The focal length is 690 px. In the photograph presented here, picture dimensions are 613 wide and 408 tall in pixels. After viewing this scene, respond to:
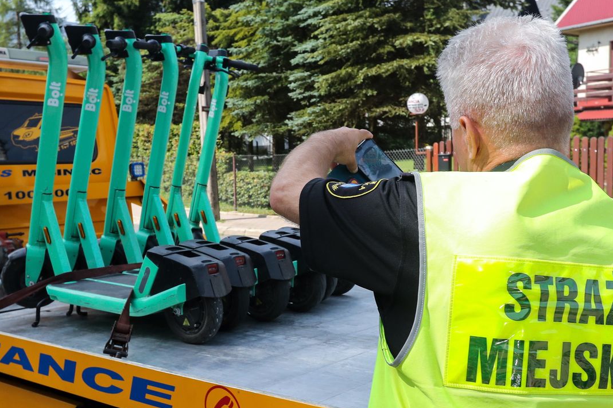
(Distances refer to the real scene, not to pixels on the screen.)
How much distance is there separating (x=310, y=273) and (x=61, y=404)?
51.4 inches

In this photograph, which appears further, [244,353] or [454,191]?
[244,353]

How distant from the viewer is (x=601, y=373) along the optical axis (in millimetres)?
1285

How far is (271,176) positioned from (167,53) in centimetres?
1594

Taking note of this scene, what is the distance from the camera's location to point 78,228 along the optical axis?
3.91 m

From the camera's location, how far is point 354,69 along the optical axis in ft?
62.1

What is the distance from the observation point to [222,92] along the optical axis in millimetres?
4758

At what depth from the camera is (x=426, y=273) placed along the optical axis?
4.22 feet

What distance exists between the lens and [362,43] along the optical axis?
744 inches

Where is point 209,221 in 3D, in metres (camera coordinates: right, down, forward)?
(-0.64, 0.12, 4.55)

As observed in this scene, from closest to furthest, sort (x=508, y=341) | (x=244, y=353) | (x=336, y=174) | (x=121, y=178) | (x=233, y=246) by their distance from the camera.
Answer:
1. (x=508, y=341)
2. (x=336, y=174)
3. (x=244, y=353)
4. (x=233, y=246)
5. (x=121, y=178)

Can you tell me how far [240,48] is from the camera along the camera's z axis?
2247cm

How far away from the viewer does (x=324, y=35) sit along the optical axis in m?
19.1

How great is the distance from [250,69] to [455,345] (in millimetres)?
3993

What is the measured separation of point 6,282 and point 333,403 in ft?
8.34

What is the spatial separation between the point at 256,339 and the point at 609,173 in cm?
1063

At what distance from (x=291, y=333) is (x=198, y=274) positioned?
503 millimetres

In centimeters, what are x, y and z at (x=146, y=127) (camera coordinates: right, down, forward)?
(-606, -287, 2619)

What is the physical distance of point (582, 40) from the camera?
1208 inches

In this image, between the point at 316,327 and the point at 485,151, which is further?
the point at 316,327

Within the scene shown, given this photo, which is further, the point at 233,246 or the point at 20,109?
the point at 20,109

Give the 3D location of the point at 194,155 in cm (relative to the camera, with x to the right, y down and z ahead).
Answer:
(-401, -174, 2489)

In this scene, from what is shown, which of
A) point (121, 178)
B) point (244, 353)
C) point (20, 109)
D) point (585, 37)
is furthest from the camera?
point (585, 37)
